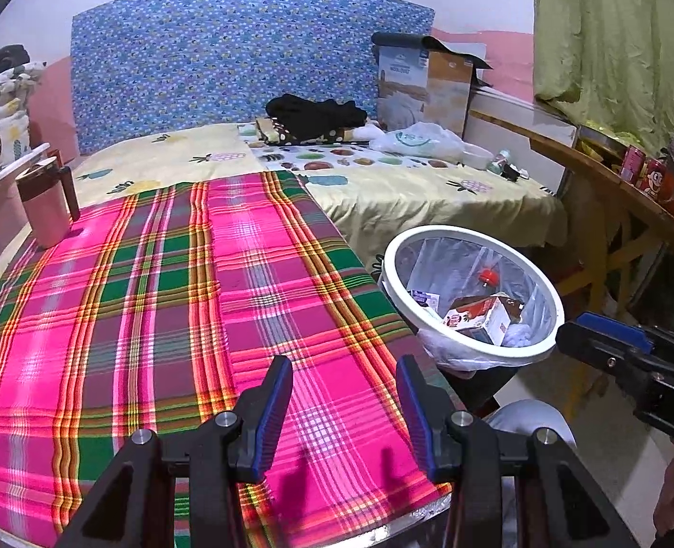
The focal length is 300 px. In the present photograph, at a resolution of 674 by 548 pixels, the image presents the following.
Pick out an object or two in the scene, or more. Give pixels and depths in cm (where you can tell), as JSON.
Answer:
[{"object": "bed", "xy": [398, 189], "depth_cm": 75.1}, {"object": "plastic bag", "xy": [420, 141], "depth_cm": 103.5}, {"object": "cardboard box", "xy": [427, 84], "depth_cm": 103.9}, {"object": "white round trash bin", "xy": [399, 294], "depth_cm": 28.7}, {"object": "dark lid", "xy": [37, 178]}, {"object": "red cap", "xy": [488, 276], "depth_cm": 40.2}]

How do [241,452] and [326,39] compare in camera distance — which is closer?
[241,452]

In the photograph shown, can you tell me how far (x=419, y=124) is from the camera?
1.11 m

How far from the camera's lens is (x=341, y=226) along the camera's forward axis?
672 millimetres

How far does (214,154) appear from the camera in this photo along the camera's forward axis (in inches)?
36.96

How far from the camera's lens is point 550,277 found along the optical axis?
38.96 inches

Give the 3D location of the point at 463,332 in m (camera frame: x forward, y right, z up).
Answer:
(0.269, 0.125, -0.057)

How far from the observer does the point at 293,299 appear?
0.913ft

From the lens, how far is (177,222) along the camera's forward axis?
0.38 meters

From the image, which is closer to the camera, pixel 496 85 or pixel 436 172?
pixel 436 172

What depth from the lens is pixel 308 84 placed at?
1.27 meters

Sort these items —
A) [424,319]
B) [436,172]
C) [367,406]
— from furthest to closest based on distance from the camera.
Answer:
[436,172]
[424,319]
[367,406]

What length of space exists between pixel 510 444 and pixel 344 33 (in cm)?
167.6

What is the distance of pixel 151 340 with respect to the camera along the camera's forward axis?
0.22 meters

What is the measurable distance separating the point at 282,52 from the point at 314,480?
5.156 feet

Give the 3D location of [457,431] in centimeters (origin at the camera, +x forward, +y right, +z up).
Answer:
(6.8, 3.3, -4.3)

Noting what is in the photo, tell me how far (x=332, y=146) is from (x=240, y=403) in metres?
1.13

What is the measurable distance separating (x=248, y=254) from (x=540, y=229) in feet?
3.27
